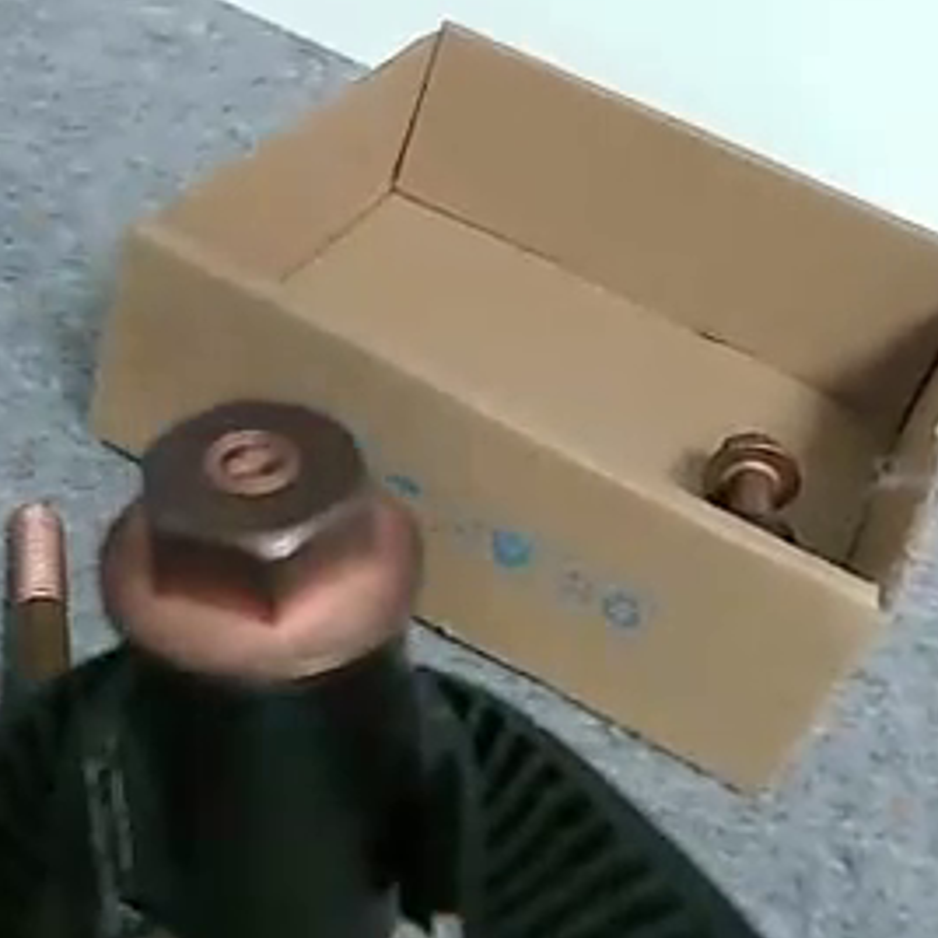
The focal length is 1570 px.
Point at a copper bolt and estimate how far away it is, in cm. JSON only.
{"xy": [750, 477], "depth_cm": 33.7}
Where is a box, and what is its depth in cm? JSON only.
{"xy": [547, 288], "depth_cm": 40.9}
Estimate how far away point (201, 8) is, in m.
0.507
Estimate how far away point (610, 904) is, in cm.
9.8
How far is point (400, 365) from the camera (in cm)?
27.2
